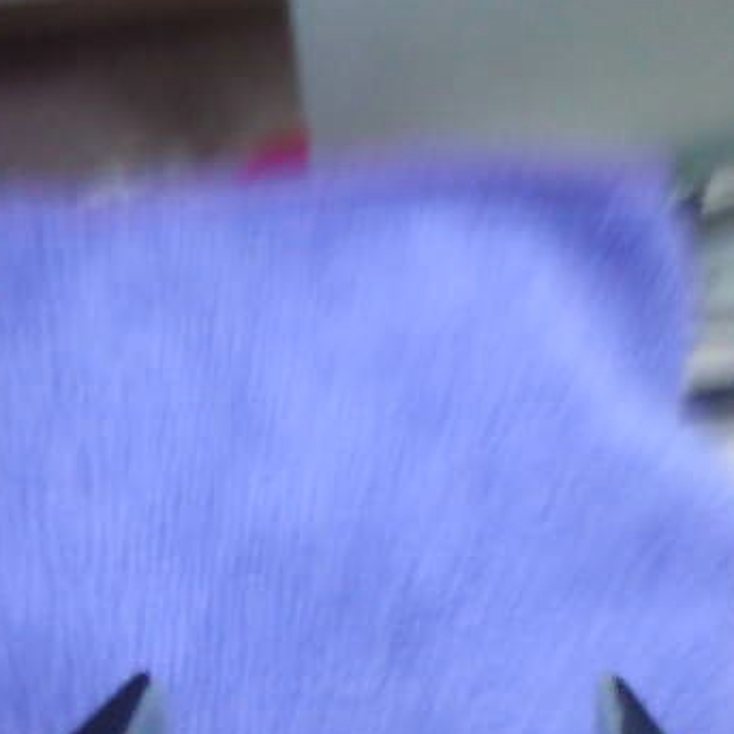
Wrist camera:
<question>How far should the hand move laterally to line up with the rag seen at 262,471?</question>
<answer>19 mm to the left</answer>
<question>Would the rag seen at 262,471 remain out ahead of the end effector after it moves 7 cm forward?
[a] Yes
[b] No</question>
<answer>[b]</answer>
